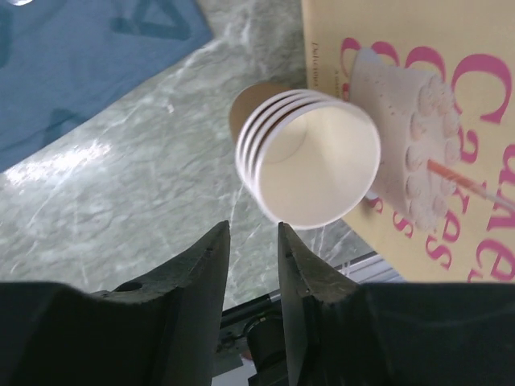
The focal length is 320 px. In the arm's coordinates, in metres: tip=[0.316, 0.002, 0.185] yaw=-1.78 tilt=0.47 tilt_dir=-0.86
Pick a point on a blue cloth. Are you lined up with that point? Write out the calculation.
Blue cloth: at (74, 55)
Going straight down, the gripper lands at: (205, 124)
Gap right in the image ≈ -0.092 m
Gap up in the image ≈ 0.063 m
Image right, in the arm's axes = (cos(yaw), sin(yaw)) = (cos(-1.78), sin(-1.78)) = (-0.208, -0.978)
Image up, in the arm's axes = (-sin(yaw), cos(yaw)) = (0.978, -0.208)
Move = gap right · image right + gap up · image up = -0.092 · (-0.208, -0.978) + 0.063 · (0.978, -0.208) = (0.081, 0.077) m
New position = tip + move = (0.316, 0.002) + (0.081, 0.077) = (0.397, 0.079) m
Distance to move = √(0.081² + 0.077²) = 0.112 m
Lined up (within 0.02 m)? 0.112 ≥ 0.02, so no
